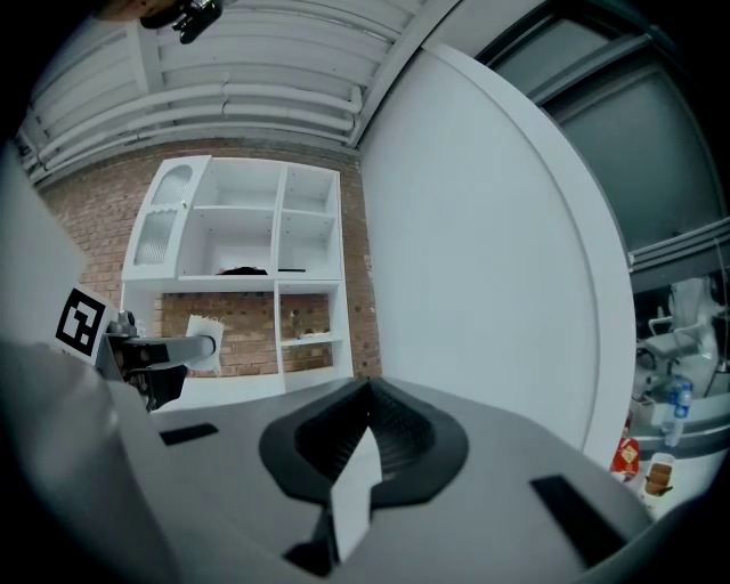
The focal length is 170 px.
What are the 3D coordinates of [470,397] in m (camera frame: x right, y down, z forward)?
(0.360, 0.373, 0.499)

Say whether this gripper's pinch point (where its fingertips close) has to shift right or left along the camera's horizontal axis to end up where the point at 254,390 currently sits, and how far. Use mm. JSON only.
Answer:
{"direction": "left", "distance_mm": 484}

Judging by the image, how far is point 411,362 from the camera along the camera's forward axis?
0.796 m

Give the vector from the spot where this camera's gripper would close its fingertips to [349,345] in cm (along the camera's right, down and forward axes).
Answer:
(-7.2, 17.2, 59.6)

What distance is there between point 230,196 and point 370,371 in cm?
135.7

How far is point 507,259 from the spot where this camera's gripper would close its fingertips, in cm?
53.3

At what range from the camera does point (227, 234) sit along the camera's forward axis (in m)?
0.742

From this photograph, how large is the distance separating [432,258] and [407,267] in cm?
16.6

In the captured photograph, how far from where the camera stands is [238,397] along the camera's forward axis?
0.536 metres

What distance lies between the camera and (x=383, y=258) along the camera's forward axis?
1.018 metres

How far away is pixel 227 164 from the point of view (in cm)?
61.7

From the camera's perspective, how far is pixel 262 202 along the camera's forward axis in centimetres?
85.7

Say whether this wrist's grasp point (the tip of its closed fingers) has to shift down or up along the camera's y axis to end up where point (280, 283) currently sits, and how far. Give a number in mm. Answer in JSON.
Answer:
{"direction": "up", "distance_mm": 85}

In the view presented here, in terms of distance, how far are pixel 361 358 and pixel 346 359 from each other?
13.49 inches

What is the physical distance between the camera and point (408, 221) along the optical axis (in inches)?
31.76

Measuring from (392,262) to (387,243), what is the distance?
0.136m

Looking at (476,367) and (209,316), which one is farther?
(209,316)

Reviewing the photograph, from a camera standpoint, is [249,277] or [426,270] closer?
[249,277]

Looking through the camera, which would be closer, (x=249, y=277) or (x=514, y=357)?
(x=514, y=357)

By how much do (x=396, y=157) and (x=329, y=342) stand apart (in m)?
1.160

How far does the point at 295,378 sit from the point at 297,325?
10.90 inches

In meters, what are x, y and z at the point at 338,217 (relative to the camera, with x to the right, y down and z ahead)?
(-0.148, -0.366, 0.800)

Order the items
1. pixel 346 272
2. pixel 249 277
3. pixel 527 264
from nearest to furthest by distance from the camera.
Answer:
pixel 527 264, pixel 249 277, pixel 346 272

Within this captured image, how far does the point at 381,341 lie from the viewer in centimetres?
104.3

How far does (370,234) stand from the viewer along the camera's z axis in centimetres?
117.5

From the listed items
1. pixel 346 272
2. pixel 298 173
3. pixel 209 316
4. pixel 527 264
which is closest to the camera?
pixel 527 264

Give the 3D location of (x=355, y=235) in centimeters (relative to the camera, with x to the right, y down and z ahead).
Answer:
(-9.0, -38.9, 115.7)
